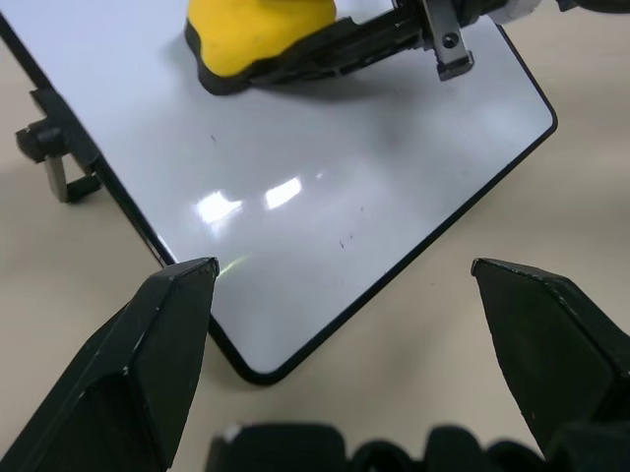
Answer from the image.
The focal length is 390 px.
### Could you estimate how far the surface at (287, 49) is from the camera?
The surface at (287, 49) sits 0.159 m from the camera.

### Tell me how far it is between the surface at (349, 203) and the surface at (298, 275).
The distance from the surface at (349, 203) to the surface at (298, 275) is 0.044 m.

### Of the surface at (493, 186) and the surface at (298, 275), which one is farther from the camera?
Given the surface at (298, 275) and the surface at (493, 186), the farther one from the lens is the surface at (493, 186).

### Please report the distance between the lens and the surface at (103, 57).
The surface at (103, 57) sits 0.154 m from the camera.

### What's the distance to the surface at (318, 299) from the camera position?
The image puts the surface at (318, 299) at a depth of 0.168 m.

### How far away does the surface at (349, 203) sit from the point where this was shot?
Seen from the camera, the surface at (349, 203) lies at a depth of 0.185 m.

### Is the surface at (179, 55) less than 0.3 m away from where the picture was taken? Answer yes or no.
Yes.

